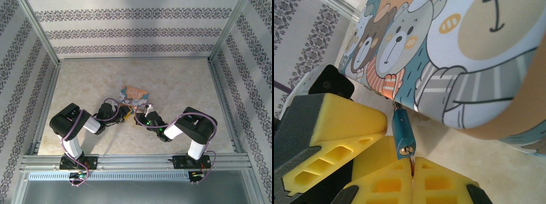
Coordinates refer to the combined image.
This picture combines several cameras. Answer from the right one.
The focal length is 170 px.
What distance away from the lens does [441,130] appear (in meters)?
0.138

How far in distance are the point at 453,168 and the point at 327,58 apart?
676 millimetres

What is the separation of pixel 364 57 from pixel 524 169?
0.382 feet

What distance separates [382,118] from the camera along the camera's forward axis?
10.0 centimetres

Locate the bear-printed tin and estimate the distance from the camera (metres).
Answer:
[465,59], 0.046 metres

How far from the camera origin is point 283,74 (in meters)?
0.560

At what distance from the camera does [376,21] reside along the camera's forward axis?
12.2 centimetres

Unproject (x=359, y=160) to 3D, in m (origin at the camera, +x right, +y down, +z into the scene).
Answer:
(-0.042, 0.047, 0.138)

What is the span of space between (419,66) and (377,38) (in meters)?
0.060

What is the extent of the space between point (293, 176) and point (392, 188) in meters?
0.052

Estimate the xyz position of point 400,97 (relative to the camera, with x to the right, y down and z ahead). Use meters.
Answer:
(-0.004, -0.003, 0.064)

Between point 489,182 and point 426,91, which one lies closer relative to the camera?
point 426,91

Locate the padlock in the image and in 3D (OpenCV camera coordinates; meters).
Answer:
(403, 129), at (-0.005, 0.016, 0.107)

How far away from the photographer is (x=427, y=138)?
0.483 ft

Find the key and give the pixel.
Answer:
[411,158]

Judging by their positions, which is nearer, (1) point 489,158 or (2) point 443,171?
(2) point 443,171

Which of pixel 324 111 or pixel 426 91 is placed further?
pixel 324 111

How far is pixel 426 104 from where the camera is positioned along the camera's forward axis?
0.170 ft

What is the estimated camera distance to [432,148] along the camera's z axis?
0.458 ft

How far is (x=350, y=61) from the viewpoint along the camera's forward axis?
136 millimetres
